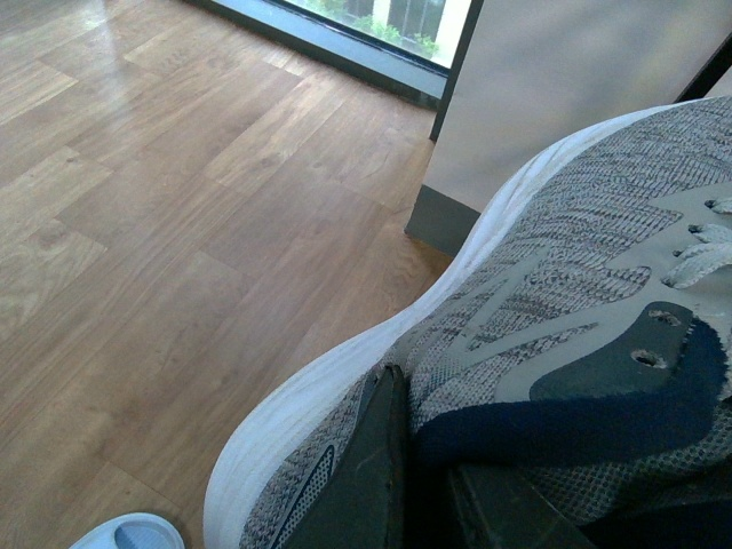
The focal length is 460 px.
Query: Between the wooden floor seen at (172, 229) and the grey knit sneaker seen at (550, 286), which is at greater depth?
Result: wooden floor
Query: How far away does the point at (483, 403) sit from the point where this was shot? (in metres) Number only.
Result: 0.072
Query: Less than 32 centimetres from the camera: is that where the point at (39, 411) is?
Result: No.
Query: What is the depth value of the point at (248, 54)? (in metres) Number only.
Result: 1.104
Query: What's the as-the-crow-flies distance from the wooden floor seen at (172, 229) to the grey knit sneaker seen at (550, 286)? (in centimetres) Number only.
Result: 77.2
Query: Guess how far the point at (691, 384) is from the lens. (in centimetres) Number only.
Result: 6.7
